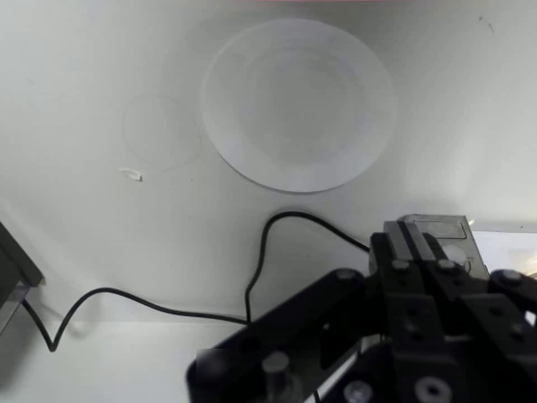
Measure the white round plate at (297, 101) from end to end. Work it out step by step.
True span ≈ 19.0 cm
Opposite edges: (210, 67), (386, 144)
Apparent span = √((386 - 210)² + (144 - 67)²) = 192 px
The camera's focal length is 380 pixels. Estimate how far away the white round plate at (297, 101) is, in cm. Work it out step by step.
Distance from the camera = focal length · true span / apparent span = 380 · 19.0 / 192 = 37.6 cm
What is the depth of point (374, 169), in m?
0.444
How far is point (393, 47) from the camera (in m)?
0.346
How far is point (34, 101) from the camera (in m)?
0.379
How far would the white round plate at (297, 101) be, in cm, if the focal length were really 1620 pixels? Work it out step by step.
Distance from the camera = focal length · true span / apparent span = 1620 · 19.0 / 192 = 160.3 cm
